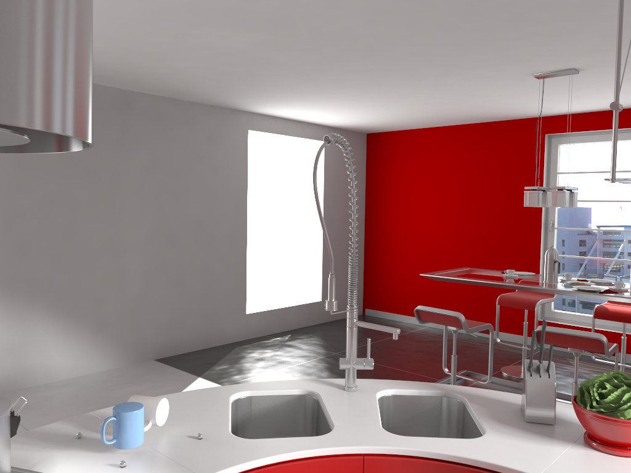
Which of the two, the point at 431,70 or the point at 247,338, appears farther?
the point at 247,338

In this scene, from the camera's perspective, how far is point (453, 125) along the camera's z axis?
6.86 metres

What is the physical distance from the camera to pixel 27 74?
29.8 inches

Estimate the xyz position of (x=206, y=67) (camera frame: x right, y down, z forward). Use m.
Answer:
(-0.83, -1.30, 4.19)

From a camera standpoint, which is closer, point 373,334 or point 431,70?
point 431,70

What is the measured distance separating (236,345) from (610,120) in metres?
4.62

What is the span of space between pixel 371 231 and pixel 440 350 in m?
2.30

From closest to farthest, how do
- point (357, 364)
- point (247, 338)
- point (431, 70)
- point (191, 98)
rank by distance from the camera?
point (357, 364) → point (431, 70) → point (191, 98) → point (247, 338)

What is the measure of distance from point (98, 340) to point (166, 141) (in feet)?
6.54

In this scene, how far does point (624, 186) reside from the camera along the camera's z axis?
5.70 m

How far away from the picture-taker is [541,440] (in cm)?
159

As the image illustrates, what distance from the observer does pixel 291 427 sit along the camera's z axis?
1998mm

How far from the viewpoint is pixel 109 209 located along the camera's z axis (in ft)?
16.4

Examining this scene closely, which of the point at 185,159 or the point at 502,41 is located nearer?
the point at 502,41

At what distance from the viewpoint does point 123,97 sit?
5.05 meters

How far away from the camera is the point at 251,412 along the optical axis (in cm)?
198

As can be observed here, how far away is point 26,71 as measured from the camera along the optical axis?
29.7 inches

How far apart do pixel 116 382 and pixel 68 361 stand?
0.49m

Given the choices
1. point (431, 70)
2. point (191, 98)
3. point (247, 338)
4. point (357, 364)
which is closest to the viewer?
point (357, 364)

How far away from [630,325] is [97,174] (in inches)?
216

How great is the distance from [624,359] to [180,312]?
414 cm

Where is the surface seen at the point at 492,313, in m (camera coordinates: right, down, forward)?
(2.14, 0.93, 6.59)

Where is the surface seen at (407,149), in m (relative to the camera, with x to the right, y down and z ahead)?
(1.24, -1.17, 7.33)
